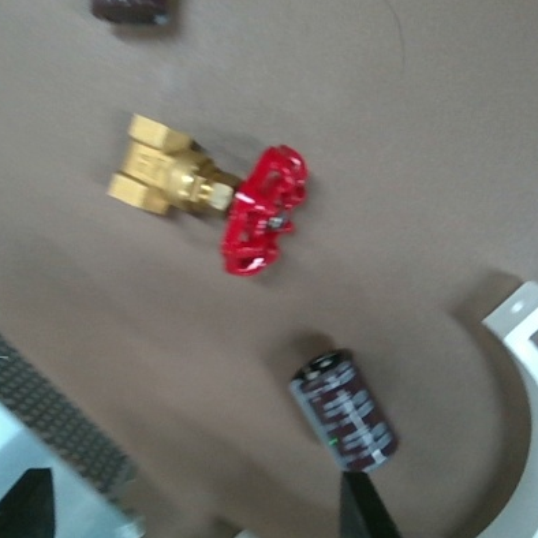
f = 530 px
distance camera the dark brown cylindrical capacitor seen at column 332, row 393 About 21.8 centimeters.
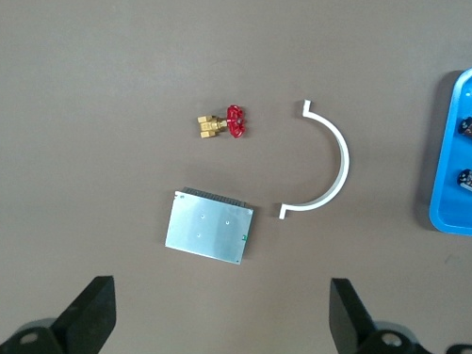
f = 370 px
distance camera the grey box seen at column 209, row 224 About 59.8 centimeters.
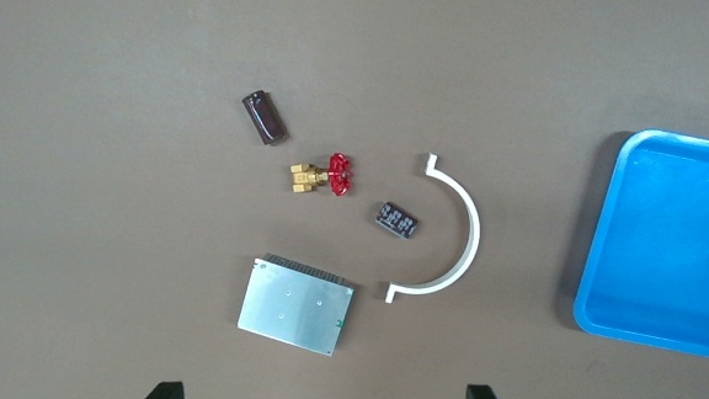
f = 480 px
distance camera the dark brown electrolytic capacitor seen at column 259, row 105 About 58.2 centimeters.
